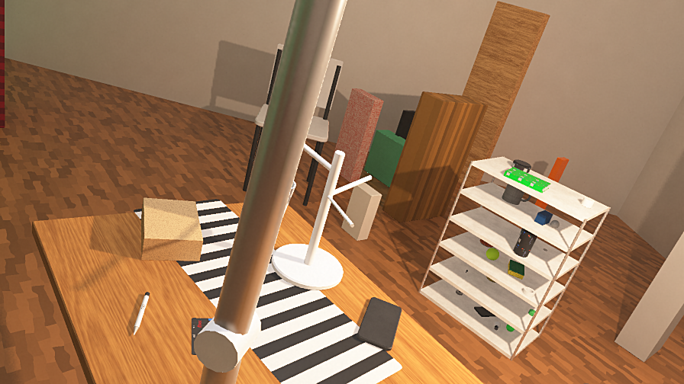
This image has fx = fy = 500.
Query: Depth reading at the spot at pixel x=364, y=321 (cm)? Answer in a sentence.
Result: The distance from the camera to the spot at pixel x=364, y=321 is 95.3 cm.
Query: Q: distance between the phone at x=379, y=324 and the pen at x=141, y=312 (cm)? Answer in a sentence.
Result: The pen at x=141, y=312 lies at a distance from the phone at x=379, y=324 of about 43.2 cm.
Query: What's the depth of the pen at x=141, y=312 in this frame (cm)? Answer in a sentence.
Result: Measured from the camera, the pen at x=141, y=312 is 81.9 cm away.
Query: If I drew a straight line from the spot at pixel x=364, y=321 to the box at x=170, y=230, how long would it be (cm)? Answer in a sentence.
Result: The box at x=170, y=230 lies at a distance from the spot at pixel x=364, y=321 of about 42.1 cm.
